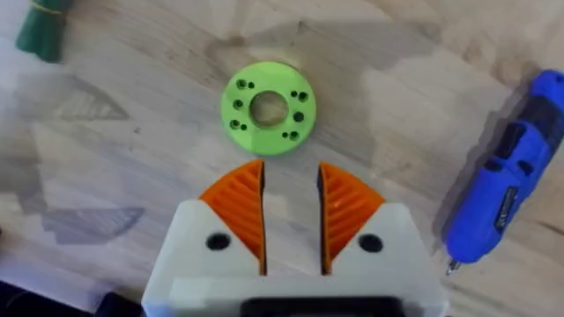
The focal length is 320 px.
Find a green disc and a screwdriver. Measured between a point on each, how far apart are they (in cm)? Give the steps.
Green disc: pixel (267, 76), depth ~ 28.8 cm
Screwdriver: pixel (506, 179), depth ~ 30.5 cm
Difference across the image ~ 24.4 cm
Depth difference = 30.5 - 28.8 = 1.7 cm
Total distance = sqrt(difference across the image**2 + depth difference**2) = sqrt(24.4**2 + 1.7**2) = 24.5 cm
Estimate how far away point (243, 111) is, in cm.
30.0
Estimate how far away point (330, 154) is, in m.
0.336
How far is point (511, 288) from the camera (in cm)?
40.3
